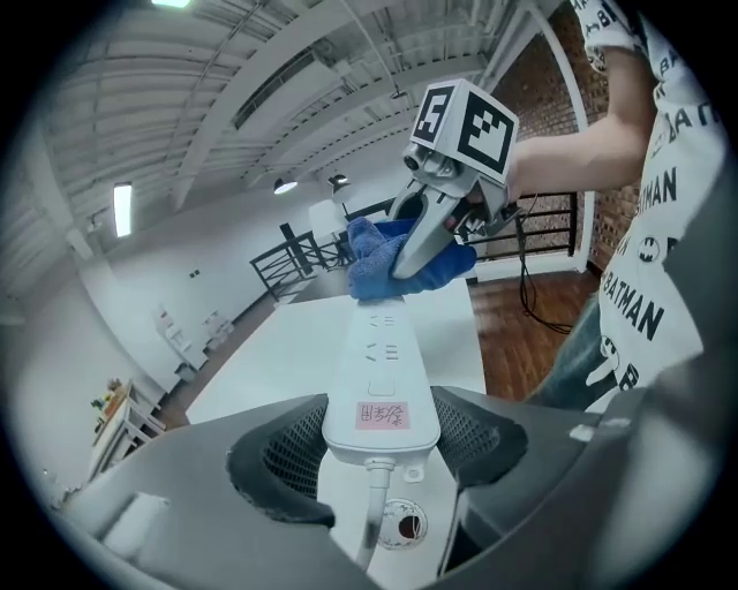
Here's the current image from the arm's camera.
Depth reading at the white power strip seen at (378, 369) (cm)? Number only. 11.3
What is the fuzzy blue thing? It is a cloth.
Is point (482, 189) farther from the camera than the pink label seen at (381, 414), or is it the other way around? point (482, 189)
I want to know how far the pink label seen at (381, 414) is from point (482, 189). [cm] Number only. 18.0
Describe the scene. A gripper holds a white power strip above a white table while a second gripper, topped with black-and-white markers, presses a blue cloth against its far end. A person in a Batman-print shirt stands on the right. Behind them is a large room with a white beamed ceiling, a brick wall and a wooden floor.
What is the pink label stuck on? The white power strip.
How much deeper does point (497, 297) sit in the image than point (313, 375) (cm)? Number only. 93.5
